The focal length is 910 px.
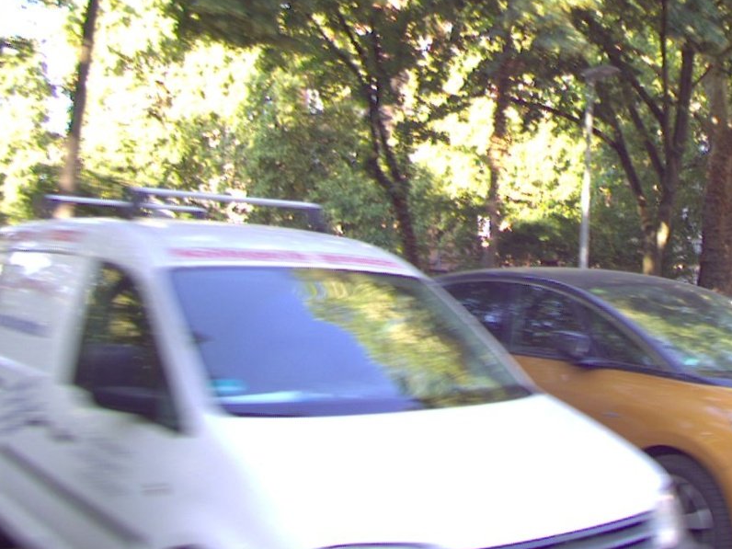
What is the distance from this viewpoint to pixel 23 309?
4795mm

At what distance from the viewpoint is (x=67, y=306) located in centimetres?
420

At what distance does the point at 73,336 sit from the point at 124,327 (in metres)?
0.49

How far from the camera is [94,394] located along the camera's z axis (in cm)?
331

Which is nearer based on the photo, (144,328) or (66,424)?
(66,424)

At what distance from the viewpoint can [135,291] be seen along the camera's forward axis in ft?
14.2

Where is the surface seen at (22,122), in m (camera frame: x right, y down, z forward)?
(-16.08, -6.86, 45.85)

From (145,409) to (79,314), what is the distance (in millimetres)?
942

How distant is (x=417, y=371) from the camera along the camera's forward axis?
377cm

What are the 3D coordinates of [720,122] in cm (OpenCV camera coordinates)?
(798, -328, 1982)

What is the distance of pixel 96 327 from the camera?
4.01 m

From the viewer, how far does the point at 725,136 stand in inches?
779

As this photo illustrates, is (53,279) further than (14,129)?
No

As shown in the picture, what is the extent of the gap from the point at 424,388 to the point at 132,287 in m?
1.44

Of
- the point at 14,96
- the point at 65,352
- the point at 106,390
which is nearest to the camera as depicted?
the point at 106,390

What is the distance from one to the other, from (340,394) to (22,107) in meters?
46.7

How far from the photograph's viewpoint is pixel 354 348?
4893mm

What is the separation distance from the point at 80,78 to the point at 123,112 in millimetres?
34477

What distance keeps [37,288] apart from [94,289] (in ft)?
2.30

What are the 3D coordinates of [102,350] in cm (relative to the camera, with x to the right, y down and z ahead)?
(-103, 29, 375)

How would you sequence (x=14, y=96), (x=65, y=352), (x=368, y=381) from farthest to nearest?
(x=14, y=96)
(x=65, y=352)
(x=368, y=381)

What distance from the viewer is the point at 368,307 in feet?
16.3
